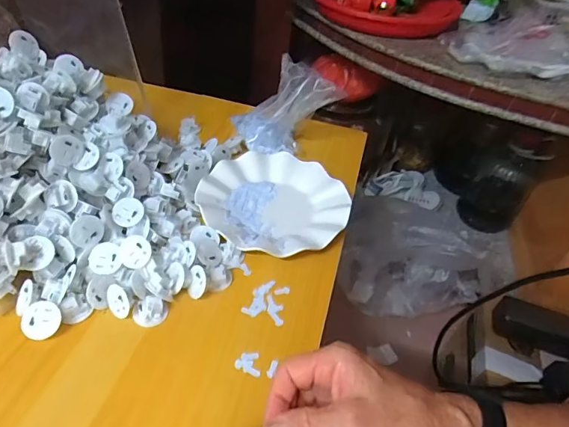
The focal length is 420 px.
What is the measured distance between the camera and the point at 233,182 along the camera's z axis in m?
0.554

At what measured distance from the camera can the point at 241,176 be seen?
566 mm

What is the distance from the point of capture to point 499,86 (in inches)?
31.48

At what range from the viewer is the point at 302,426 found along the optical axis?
0.924 feet

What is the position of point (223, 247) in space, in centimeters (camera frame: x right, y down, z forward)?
(-6.8, 3.8, 47.2)

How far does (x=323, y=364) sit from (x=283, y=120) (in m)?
0.423

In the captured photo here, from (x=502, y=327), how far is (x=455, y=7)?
0.747m

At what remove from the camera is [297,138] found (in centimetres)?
67.7

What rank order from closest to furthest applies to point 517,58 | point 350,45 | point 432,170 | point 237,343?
point 237,343 → point 517,58 → point 350,45 → point 432,170

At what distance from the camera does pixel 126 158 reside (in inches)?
18.99

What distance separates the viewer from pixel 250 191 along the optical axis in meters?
0.553

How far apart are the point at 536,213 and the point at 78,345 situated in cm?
121.6

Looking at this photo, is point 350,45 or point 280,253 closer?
point 280,253

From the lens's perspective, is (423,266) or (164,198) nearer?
(164,198)

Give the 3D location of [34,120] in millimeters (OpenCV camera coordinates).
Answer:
(-265, -98, 436)

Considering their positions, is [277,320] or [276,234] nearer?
[277,320]

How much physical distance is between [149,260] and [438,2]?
930mm

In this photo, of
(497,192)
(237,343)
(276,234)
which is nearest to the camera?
(237,343)

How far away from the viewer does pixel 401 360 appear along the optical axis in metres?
1.044

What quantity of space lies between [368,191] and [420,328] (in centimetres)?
41.3

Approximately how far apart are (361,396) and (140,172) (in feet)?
1.140

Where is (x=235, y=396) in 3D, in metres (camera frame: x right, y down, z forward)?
(-0.043, 0.160, 0.371)

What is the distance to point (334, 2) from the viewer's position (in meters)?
0.981
